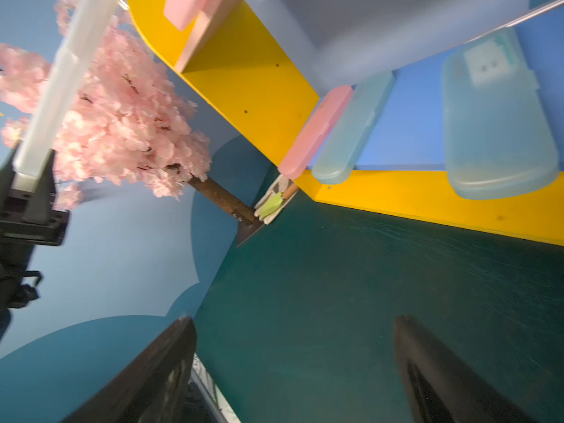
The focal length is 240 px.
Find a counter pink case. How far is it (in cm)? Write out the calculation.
Position in the image: (320, 124)
Endpoints: (285, 175), (346, 85)
Apparent size = √((346 - 285)² + (175 - 85)²) = 109 px
True size ≈ 21.7 cm
Distance from the camera = focal length · true size / apparent size = 240 · 21.7 / 109 = 47.8 cm
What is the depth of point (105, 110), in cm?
46.0
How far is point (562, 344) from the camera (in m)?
0.235
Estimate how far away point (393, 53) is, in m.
0.522
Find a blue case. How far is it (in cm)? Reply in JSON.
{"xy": [500, 147], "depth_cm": 21.3}
